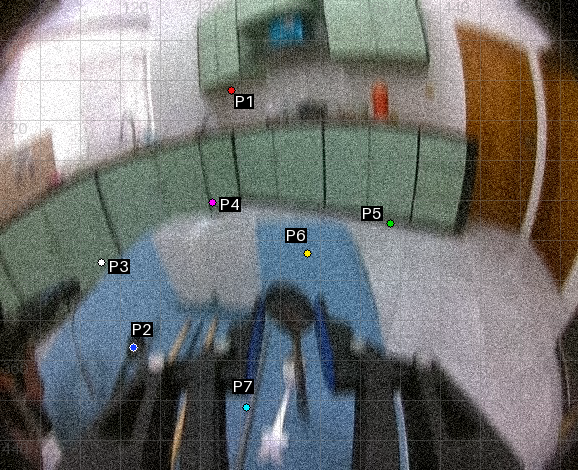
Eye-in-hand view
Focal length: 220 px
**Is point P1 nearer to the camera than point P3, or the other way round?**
point P3

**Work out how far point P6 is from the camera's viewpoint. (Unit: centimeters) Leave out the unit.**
44

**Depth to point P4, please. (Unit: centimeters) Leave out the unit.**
196

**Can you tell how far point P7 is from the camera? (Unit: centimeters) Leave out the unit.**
19

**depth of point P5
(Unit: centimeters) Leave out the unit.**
165

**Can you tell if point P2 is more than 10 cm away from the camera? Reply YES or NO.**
YES.

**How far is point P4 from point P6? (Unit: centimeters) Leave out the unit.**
175

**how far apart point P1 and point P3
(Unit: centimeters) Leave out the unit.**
244

